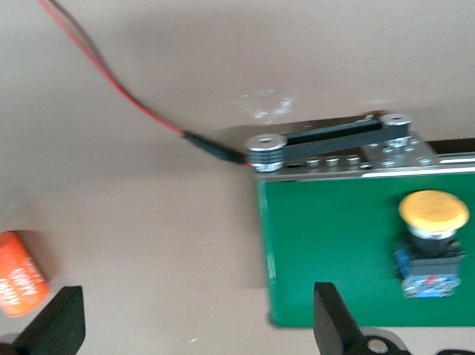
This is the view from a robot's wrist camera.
Prompt: A card covers exactly one half of the image, right or left. Which half must it be if the orange cylinder seen at [3, 262] is showing?
Response: Right.

Prompt: In the camera view, does sliding the yellow button seen at [433, 211] toward the orange cylinder seen at [3, 262] mean moving it right or left?
Response: Left.

Prompt: If a depth cutoff kept only the closer of the yellow button seen at [433, 211] and the orange cylinder seen at [3, 262], would the yellow button seen at [433, 211] be kept?
Response: Yes.

Prompt: Leaving out the nearer of the yellow button seen at [433, 211] and the orange cylinder seen at [3, 262] to the camera, is the orange cylinder seen at [3, 262] the one left?
Response: Yes.

